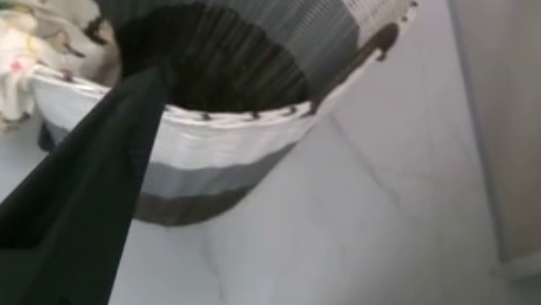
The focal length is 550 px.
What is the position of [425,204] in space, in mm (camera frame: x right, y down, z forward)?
(330, 111, 1142)

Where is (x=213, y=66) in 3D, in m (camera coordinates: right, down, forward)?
(-0.101, -0.155, 0.977)

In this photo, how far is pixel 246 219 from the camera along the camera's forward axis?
0.98m

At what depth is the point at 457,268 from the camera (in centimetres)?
112.3

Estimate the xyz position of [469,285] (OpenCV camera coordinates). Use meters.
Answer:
(0.415, 0.277, 1.122)

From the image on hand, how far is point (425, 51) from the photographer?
127.9 cm

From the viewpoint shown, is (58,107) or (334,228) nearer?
(58,107)

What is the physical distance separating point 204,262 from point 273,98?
11.76 inches

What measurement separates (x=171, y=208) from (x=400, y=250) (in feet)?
1.61

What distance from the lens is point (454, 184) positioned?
1190mm

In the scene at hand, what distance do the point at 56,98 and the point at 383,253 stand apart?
74.4 centimetres

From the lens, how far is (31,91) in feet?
1.60

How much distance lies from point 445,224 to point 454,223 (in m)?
0.02

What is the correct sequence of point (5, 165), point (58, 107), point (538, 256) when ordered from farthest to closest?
point (538, 256), point (5, 165), point (58, 107)

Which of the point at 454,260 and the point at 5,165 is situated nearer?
the point at 5,165

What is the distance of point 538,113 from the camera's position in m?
1.12

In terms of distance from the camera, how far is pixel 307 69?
3.054 feet

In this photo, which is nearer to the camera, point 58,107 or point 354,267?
point 58,107

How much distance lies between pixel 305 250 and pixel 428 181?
340 millimetres

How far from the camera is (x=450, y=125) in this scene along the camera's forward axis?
4.065ft

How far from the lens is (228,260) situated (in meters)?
0.94

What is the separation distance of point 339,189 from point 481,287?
0.38 metres

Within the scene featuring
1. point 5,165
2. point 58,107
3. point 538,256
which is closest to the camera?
point 58,107
